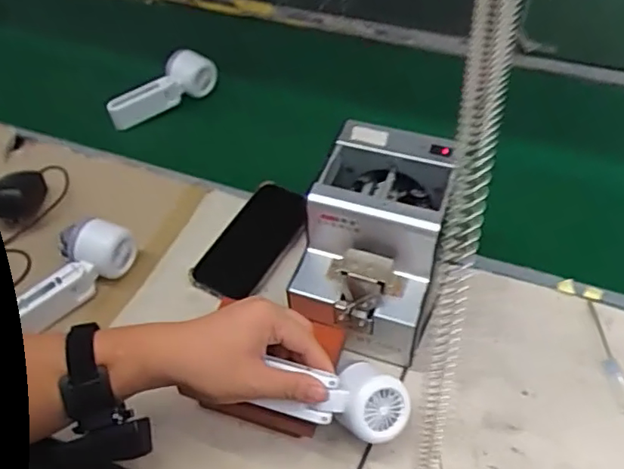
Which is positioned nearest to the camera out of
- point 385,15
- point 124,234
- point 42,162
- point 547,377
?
point 547,377

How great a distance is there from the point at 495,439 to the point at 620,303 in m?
0.214

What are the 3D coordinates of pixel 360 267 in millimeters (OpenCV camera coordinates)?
(45, 30, 533)

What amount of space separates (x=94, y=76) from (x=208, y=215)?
1.477 ft

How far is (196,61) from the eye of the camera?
94.2 centimetres

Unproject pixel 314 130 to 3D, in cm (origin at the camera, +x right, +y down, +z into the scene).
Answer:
(0.4, -17.2, 96.2)

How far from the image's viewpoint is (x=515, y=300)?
0.612 m

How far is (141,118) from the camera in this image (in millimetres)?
913

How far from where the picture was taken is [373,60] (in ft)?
3.738

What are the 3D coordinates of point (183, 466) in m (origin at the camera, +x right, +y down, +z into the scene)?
(-0.114, 0.205, 0.514)

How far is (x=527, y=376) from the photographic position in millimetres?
562

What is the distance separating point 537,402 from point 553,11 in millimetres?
890

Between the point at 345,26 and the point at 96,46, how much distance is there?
0.456 metres

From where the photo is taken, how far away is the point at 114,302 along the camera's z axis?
671 millimetres

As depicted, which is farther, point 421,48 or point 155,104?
point 421,48

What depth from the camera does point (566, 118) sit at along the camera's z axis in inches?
38.46

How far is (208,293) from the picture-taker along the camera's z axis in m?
0.666

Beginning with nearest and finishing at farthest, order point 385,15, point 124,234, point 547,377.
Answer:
point 547,377, point 124,234, point 385,15

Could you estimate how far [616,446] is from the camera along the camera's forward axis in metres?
0.513

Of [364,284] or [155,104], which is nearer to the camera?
[364,284]

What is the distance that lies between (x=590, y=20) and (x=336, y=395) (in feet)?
3.299

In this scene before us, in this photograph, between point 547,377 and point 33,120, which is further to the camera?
point 33,120

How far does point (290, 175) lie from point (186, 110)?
0.664ft
